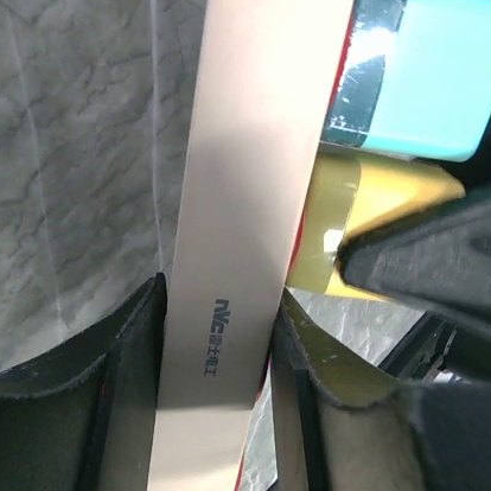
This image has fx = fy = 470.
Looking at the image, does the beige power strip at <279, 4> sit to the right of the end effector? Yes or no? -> Yes
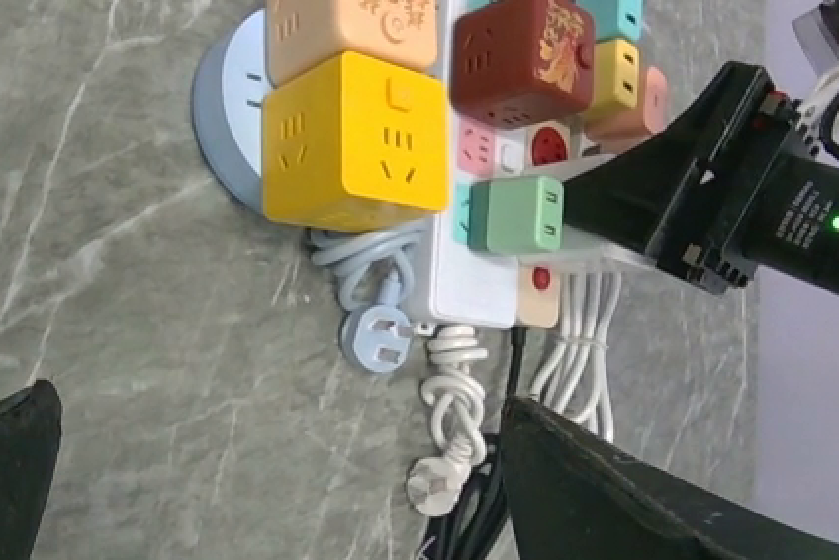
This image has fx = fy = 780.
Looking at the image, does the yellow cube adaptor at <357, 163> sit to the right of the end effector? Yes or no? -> Yes
